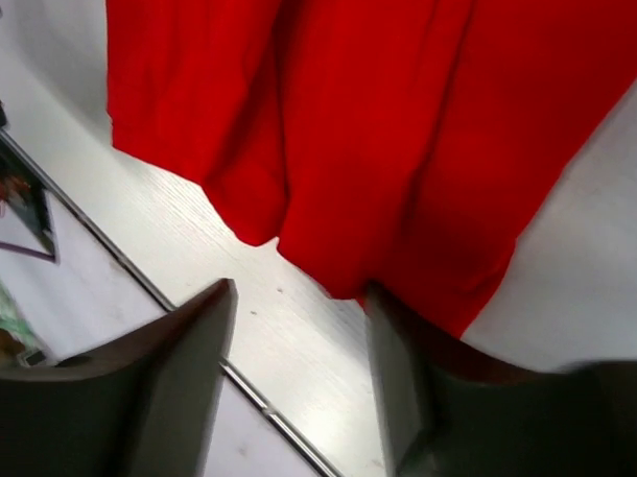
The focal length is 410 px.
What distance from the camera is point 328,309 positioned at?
19.6cm

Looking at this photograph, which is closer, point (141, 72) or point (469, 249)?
point (469, 249)

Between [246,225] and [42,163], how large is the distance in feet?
0.869

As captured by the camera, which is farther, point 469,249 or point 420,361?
point 469,249

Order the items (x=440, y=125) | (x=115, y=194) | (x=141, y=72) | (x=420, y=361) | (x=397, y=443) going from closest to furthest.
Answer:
(x=420, y=361)
(x=397, y=443)
(x=440, y=125)
(x=141, y=72)
(x=115, y=194)

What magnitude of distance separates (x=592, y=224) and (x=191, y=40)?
0.527 feet

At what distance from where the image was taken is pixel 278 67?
148 mm

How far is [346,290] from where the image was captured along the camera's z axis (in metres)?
0.159

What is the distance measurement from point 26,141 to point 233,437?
29.9 centimetres

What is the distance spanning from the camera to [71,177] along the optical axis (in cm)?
31.1

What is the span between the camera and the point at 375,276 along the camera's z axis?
153mm

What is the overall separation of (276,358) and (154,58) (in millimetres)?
172

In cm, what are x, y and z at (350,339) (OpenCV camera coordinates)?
(1.5, 4.9, 19.6)

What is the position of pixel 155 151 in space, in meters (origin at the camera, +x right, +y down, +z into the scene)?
(-0.082, -0.044, 0.205)

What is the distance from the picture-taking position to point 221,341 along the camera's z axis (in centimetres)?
13.2

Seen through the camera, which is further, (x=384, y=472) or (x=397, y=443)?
(x=384, y=472)

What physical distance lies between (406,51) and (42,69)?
0.854 ft

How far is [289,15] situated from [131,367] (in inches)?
4.71

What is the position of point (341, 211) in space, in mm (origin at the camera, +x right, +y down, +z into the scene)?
(8, -10, 149)

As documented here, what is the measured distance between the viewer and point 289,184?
169mm

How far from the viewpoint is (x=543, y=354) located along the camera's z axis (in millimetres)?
138

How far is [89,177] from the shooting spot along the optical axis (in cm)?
29.2

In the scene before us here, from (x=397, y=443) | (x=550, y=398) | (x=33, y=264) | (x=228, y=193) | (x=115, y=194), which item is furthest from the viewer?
(x=33, y=264)
